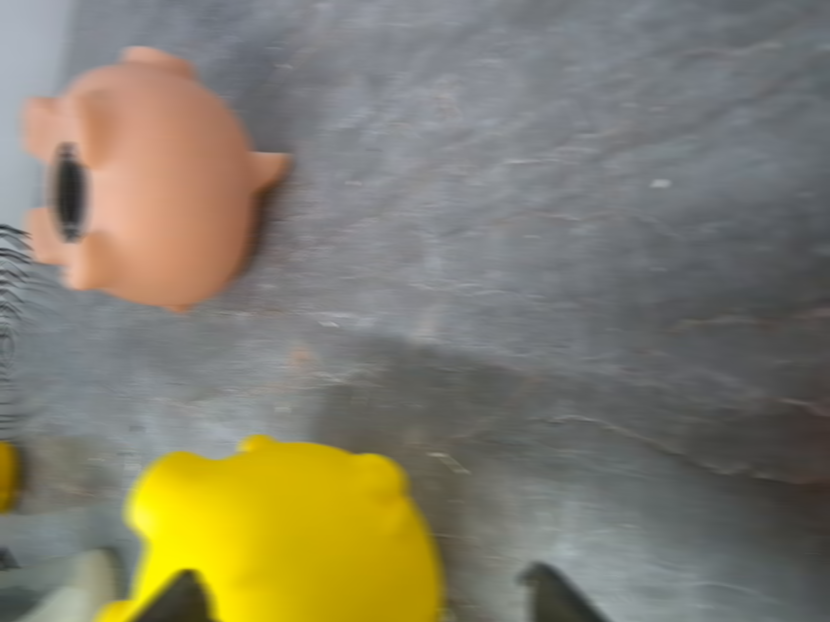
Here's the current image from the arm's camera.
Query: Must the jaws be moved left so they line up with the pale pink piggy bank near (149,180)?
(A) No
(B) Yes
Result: B
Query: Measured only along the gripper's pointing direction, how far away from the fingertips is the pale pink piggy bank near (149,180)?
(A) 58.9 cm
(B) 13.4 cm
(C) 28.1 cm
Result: B
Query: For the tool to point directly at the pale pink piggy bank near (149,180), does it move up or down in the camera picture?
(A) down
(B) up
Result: B
